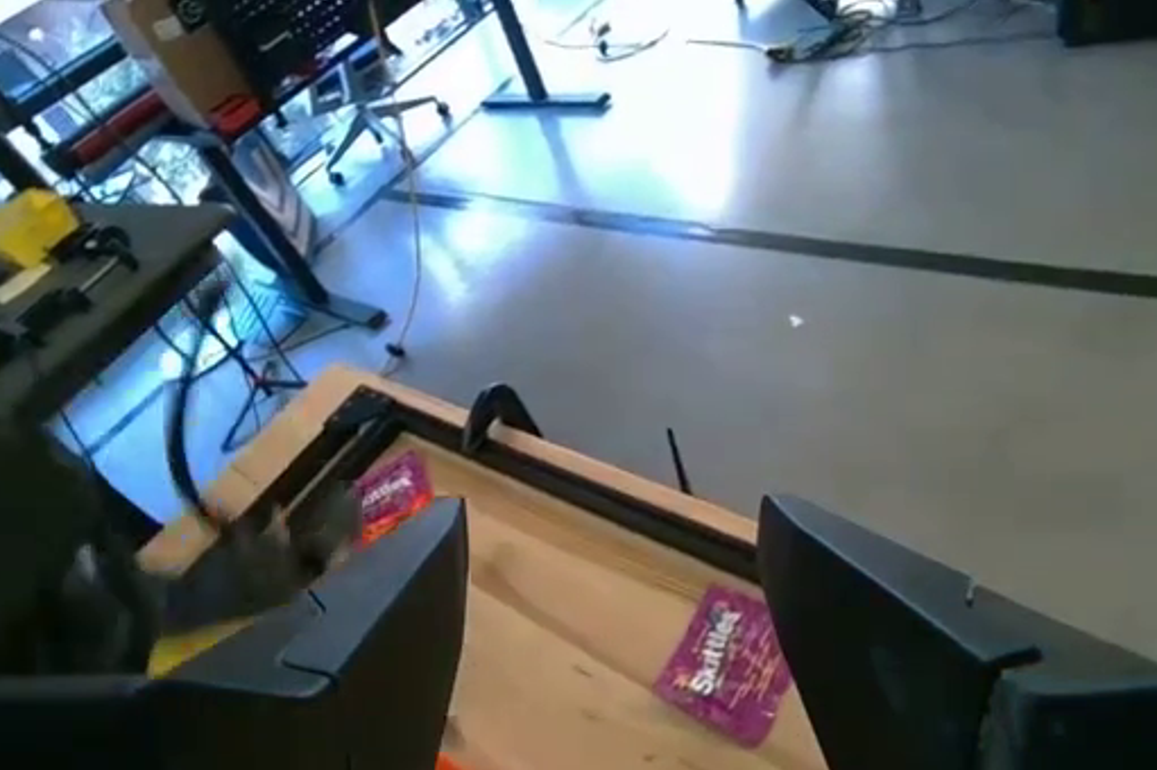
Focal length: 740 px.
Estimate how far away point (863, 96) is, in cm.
249.3
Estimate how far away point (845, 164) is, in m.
2.28
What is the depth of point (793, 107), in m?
2.61
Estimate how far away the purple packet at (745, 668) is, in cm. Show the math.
Physical span ≈ 7.0 cm
Endpoints: (684, 635), (785, 691)
Apparent span = √((785 − 684)² + (691 − 635)²) = 115 px
Distance from the camera = focal length × physical span ÷ apparent span = 740 × 7.0 ÷ 115 = 45.0 cm
